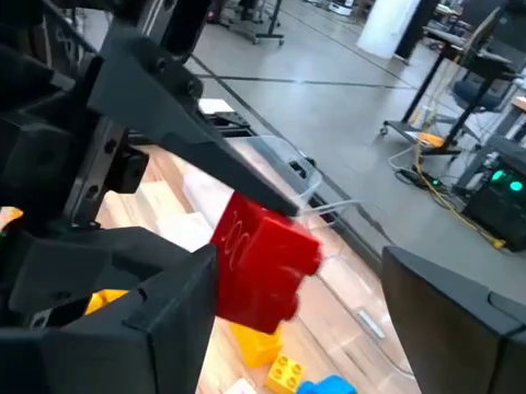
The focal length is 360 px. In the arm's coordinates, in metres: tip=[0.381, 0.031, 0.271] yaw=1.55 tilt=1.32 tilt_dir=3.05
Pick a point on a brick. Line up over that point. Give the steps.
Brick: at (263, 264)
Going straight down, the gripper lands at: (303, 259)
Error right in the image ≈ -0.013 m
Error up in the image ≈ -0.005 m
Image right, in the arm's axes = (cos(yaw), sin(yaw)) = (cos(1.55), sin(1.55)) = (0.021, 1.000)
Image up, in the arm's axes = (-sin(yaw), cos(yaw)) = (-1.000, 0.021)
Move = error right × image right + error up × image up = -0.013 × (0.021, 1.000) + (-0.005) × (-1.000, 0.021) = (0.005, -0.013) m
Target = tip + move = (0.381, 0.031) + (0.005, -0.013) = (0.386, 0.018) m
Length of the move = √(0.005² + (-0.013)²) = 0.014 m
Lined up before the move (within 0.02 m)? 0.014 < 0.02, so yes
